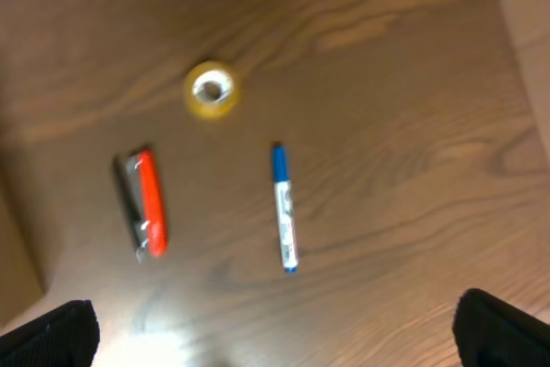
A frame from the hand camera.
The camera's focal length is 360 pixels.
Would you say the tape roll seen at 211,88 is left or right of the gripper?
left
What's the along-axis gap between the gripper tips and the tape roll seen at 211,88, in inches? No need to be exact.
13
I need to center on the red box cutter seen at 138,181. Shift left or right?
left
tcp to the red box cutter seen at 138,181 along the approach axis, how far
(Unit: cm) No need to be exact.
27
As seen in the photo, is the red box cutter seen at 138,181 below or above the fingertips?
above
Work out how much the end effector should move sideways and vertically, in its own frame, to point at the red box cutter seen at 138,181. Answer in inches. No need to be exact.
left by 5, down by 3
